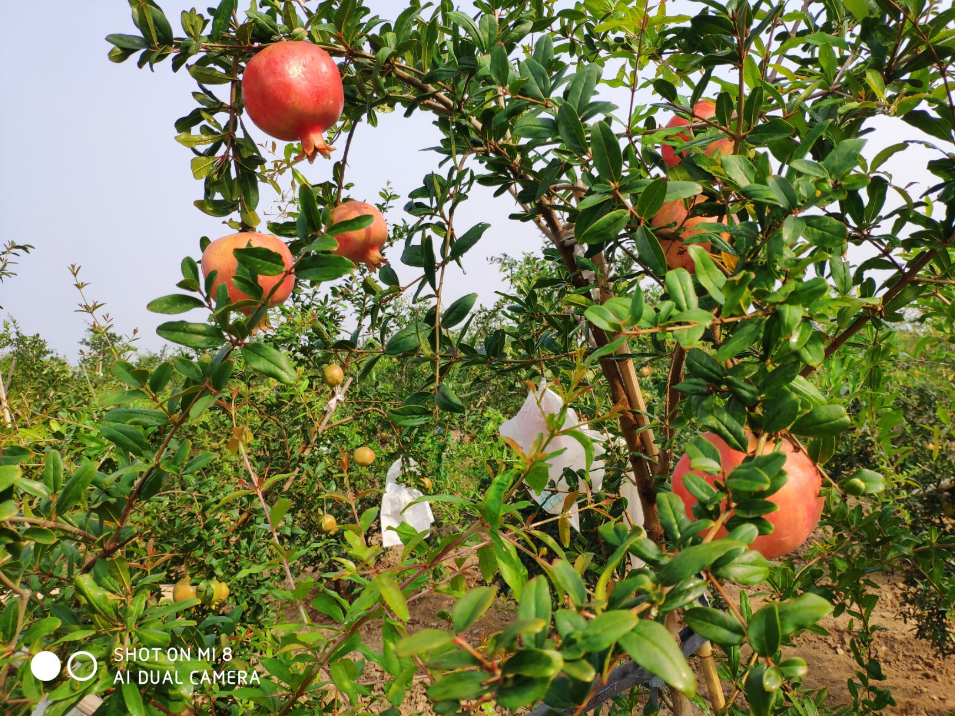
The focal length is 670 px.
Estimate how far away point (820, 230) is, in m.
0.61
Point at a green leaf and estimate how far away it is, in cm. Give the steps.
Position in the image: (659, 655)
Opposite edges: (633, 629), (695, 691)
Size in the image = sqrt((695 - 633)**2 + (691 - 629)**2) = 88 px
True size ~ 5.5 cm
Distance = focal length * true size / size in the image = 670 * 5.5 / 88 = 41.9 cm
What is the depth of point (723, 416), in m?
0.59
